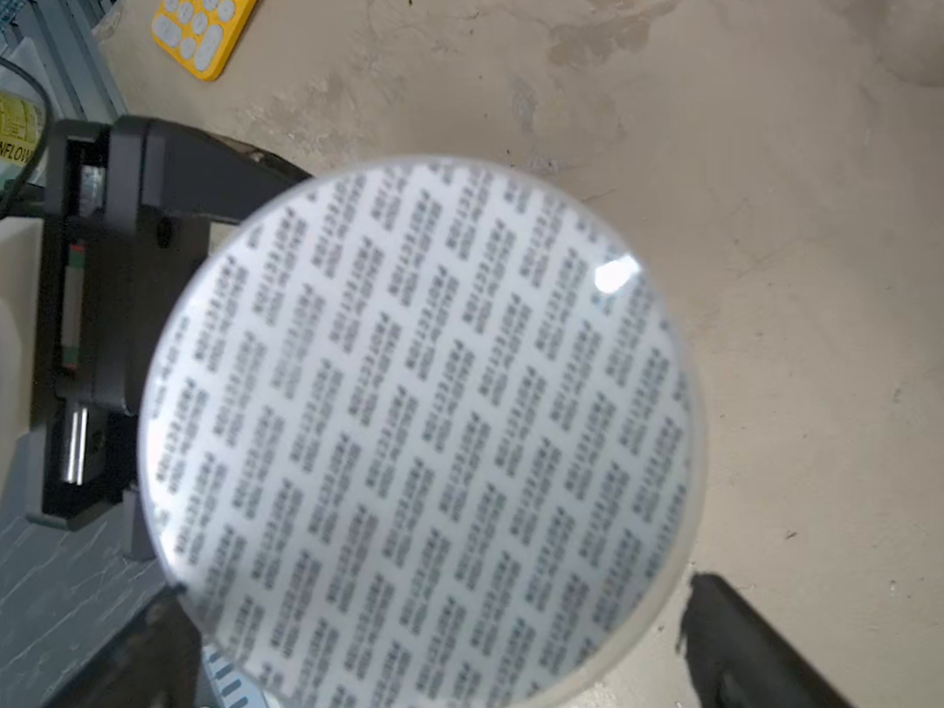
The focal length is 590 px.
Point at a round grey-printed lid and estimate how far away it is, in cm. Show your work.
Pixel: (423, 463)
Edges: (151, 525), (689, 371)
Apparent size = sqrt((689 - 151)^2 + (525 - 371)^2) = 560 px
Physical size: about 8.3 cm
Distance from the camera = focal length * physical size / apparent size = 590 * 8.3 / 560 = 8.7 cm
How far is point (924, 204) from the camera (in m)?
0.280
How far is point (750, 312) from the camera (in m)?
0.304
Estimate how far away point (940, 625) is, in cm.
26.2
